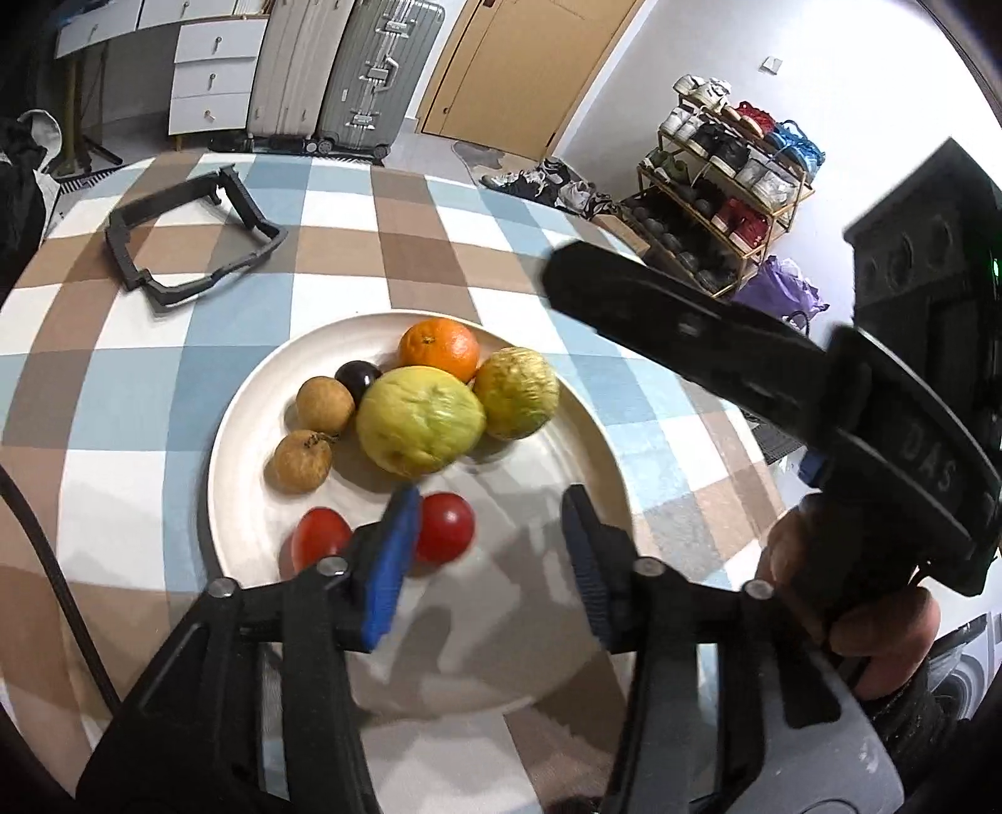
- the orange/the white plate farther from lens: The orange.
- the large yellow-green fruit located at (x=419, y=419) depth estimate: 5.7 inches.
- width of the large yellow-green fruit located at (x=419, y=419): 1.9 inches.
